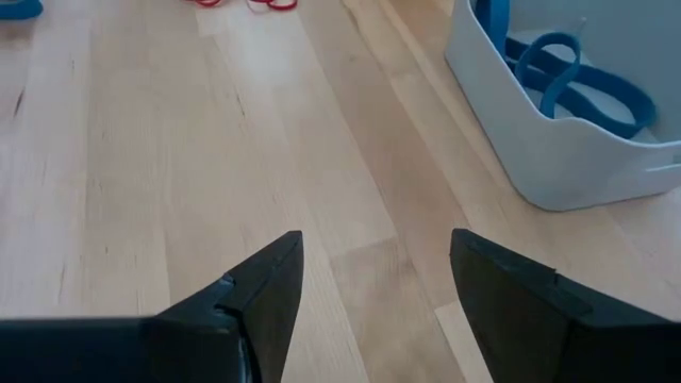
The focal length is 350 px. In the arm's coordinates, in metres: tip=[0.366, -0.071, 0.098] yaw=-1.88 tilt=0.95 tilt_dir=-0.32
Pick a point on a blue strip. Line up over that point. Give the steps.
Blue strip: at (559, 72)
Going straight down, the gripper lands at: (356, 324)
Error right in the picture ≈ 0.168 m
Error up in the picture ≈ 0.191 m
Picture right, in the arm's axes = (cos(yaw), sin(yaw)) = (cos(-1.88), sin(-1.88)) = (-0.304, -0.953)
Picture up, in the arm's axes = (-sin(yaw), cos(yaw)) = (0.953, -0.304)
Move = error right × picture right + error up × picture up = 0.168 × (-0.304, -0.953) + 0.191 × (0.953, -0.304) = (0.131, -0.218) m
Goal = tip + move = (0.366, -0.071) + (0.131, -0.218) = (0.497, -0.289) m
Distance to move = √(0.131² + (-0.218)²) = 0.254 m
Lined up before moving (within 0.02 m)? 0.254 ≥ 0.02, so no
